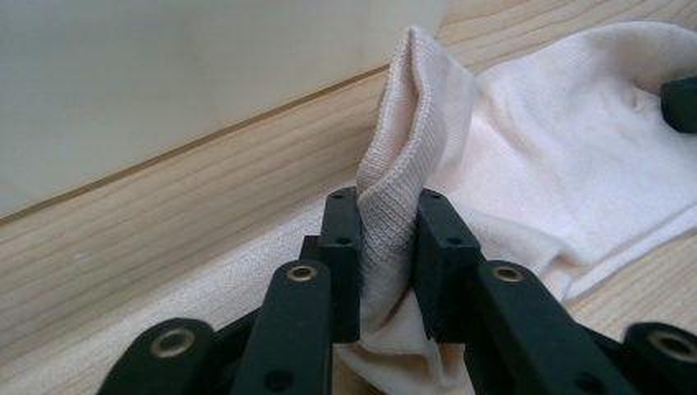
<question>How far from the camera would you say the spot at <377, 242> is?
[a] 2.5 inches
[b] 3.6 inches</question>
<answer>b</answer>
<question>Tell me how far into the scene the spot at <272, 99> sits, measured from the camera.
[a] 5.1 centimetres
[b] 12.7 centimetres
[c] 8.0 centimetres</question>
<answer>b</answer>
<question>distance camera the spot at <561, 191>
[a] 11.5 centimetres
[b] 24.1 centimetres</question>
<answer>a</answer>
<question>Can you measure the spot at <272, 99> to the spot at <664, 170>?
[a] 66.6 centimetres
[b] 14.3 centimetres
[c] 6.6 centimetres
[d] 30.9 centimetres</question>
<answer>b</answer>
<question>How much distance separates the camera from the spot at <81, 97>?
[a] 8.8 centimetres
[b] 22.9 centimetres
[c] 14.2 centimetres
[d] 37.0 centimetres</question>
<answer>a</answer>
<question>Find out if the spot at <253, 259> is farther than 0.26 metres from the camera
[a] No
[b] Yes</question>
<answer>a</answer>
